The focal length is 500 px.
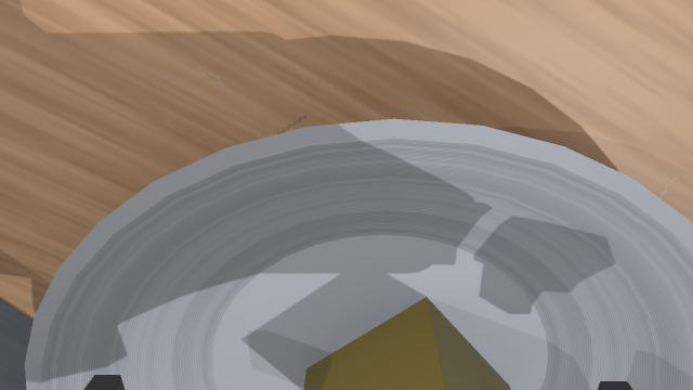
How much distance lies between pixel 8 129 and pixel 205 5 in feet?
0.16

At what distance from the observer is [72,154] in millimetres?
102

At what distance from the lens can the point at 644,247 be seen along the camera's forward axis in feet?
0.28

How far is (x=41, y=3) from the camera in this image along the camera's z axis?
0.289 ft

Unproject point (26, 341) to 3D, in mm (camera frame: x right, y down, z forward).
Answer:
(-75, 34, 117)

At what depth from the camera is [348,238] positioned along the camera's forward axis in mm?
105

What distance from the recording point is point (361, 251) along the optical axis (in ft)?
0.35

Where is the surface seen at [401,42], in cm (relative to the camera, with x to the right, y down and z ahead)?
(1.0, -2.8, 9.0)

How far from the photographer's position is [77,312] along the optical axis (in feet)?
0.30

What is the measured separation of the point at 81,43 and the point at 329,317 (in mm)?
76

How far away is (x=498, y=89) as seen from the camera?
9.4 cm

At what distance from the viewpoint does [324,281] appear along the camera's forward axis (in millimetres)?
111

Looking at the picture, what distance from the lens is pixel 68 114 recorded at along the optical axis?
98 millimetres

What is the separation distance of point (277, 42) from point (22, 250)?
7.6 centimetres

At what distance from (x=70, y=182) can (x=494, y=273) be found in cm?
9.2

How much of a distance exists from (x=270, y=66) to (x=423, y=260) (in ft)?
0.17

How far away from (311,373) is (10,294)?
0.07 m

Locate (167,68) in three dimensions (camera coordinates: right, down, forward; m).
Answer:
(-0.033, -0.024, 0.093)
